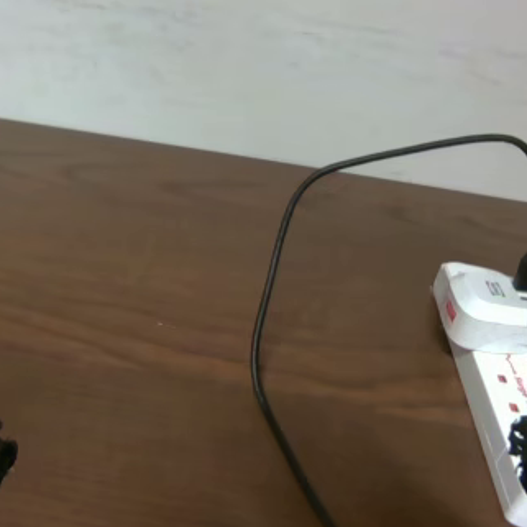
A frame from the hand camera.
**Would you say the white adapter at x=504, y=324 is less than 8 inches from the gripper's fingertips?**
no

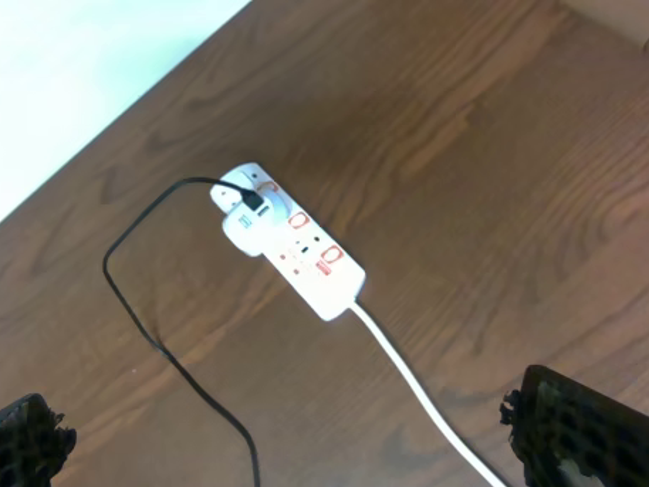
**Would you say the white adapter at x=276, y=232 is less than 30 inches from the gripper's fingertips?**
yes

